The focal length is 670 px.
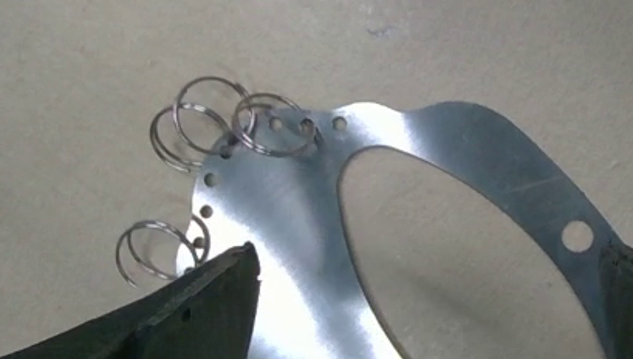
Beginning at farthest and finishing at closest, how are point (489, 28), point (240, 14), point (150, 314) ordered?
point (240, 14) → point (489, 28) → point (150, 314)

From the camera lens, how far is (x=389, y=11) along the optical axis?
0.190 metres

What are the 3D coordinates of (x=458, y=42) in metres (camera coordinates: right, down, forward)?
(0.040, -0.039, 0.185)

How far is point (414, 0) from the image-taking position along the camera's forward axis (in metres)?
0.188

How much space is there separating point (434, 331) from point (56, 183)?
0.127 meters

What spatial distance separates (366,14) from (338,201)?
0.055 m

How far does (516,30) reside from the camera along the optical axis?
0.589ft

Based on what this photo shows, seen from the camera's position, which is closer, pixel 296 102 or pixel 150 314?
pixel 150 314

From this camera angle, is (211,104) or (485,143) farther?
(211,104)

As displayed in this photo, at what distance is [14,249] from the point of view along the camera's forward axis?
0.236m

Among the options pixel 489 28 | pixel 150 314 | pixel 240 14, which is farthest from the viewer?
pixel 240 14

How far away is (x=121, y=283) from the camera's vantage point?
0.225 metres

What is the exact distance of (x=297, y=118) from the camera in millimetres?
202

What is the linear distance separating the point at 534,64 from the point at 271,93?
0.078m

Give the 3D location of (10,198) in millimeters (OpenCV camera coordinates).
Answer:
(-96, 5, 235)

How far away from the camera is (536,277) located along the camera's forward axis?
0.603ft

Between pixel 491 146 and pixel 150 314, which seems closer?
pixel 150 314

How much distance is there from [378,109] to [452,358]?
0.075 meters

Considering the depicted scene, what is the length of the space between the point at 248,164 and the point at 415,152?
5.1cm

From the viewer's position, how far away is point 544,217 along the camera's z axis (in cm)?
18.2

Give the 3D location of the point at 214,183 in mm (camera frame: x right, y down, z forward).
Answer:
(-30, 1, 212)

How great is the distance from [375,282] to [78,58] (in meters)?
0.116

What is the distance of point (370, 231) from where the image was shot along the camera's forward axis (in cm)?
19.8
